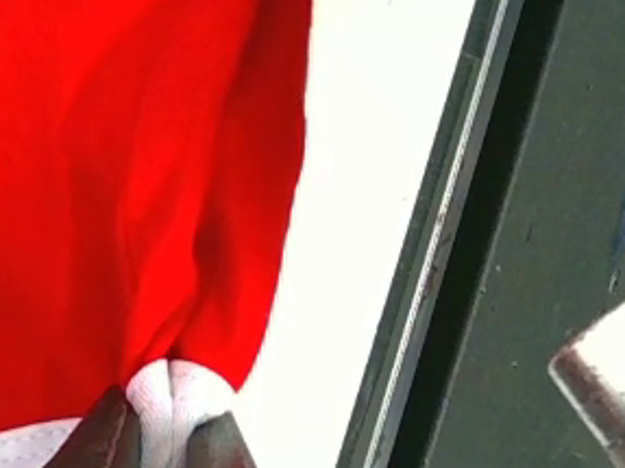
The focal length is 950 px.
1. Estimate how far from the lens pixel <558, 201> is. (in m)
0.279 metres
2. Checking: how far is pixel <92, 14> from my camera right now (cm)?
16.3 centimetres
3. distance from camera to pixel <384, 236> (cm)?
23.2 centimetres
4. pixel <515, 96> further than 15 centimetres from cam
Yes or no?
yes
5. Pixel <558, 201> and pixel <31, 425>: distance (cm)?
17.0 centimetres
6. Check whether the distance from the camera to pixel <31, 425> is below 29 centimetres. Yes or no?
yes
